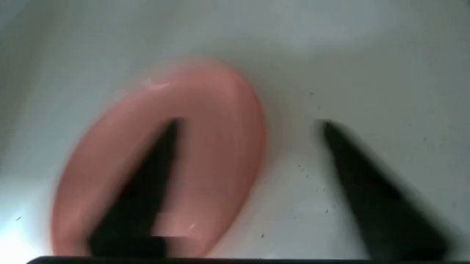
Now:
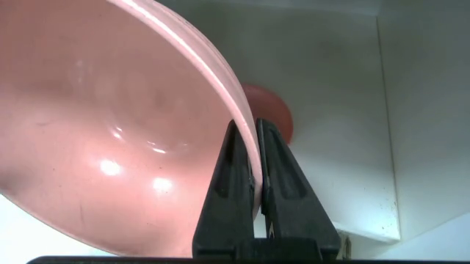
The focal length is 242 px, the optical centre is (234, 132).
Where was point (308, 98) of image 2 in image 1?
[293, 69]
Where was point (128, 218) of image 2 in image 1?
out of view
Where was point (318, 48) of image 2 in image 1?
out of view
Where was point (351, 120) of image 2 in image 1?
[396, 94]
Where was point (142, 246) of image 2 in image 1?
out of view
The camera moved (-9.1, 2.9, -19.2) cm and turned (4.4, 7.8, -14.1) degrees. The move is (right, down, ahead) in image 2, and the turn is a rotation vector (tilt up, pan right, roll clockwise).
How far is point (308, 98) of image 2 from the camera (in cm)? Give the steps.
In image 1: (293, 69)
Lens distortion: small
Without the rotation = (293, 69) rotated by (-4.4, -7.8, 14.1) degrees = (269, 101)
Parallax in x = 269 - 308 = -39 px
Pixels from centre = 269 - 234 = 35 px
Depth = (focal length · move right - pixels from centre · move ahead) / parallax = (242 · (-9.1) - 35 · (-19.2)) / (-39) = (-2202.2 - (-672)) / (-39) = -1530.2 / (-39) = 39.2 cm
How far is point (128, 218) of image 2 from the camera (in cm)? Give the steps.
In image 1: out of view, so can't triangulate
Estimated depth ≈ 16.3 cm
